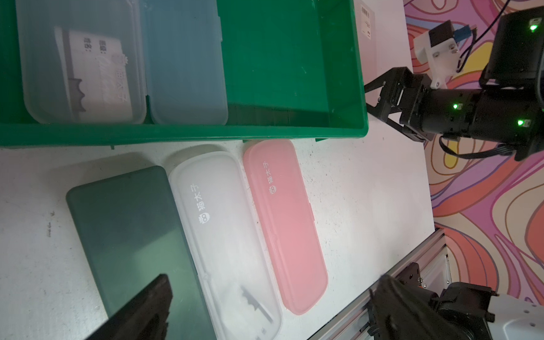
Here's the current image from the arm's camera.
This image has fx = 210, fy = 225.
Query: is the point at (x=479, y=273) nearer to camera compared to the point at (x=521, y=320)
Result: Nope
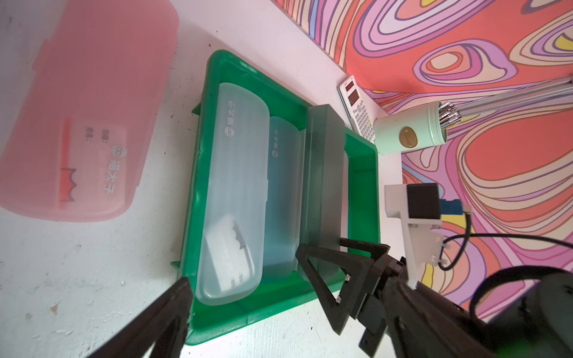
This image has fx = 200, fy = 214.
Query: is the point at (x=420, y=80) nearer to camera compared to the point at (x=425, y=316)
Result: Nope
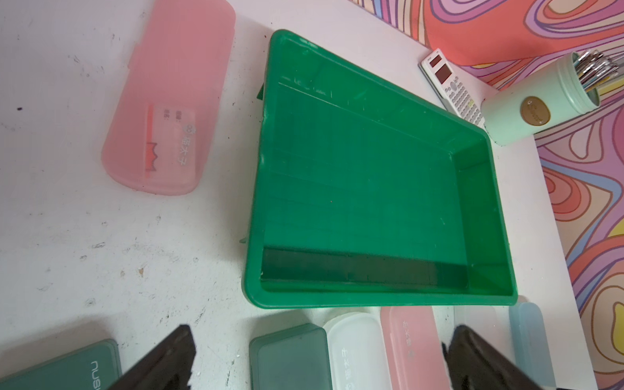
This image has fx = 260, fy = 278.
Query: is the point at (x=396, y=276) nearer to camera compared to the point at (x=266, y=363)
Result: Nope
